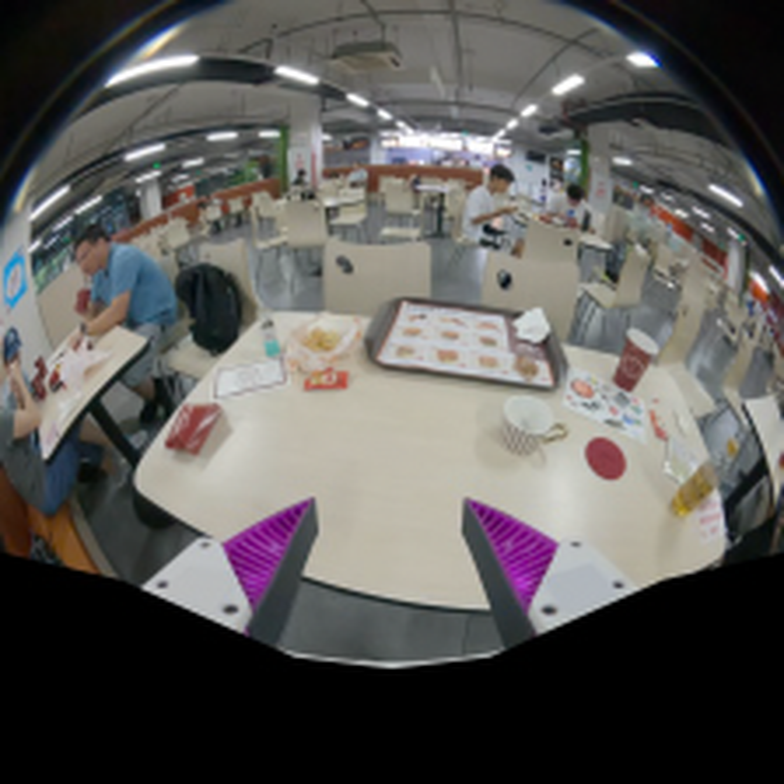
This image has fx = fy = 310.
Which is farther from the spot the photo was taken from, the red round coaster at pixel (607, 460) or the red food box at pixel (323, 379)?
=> The red food box
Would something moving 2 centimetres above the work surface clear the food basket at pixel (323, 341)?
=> No
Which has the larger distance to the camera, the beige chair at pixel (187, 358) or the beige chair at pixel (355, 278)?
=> The beige chair at pixel (187, 358)
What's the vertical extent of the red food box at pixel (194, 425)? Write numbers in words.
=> Four centimetres
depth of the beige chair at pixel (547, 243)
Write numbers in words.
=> One hundred fifty-one centimetres
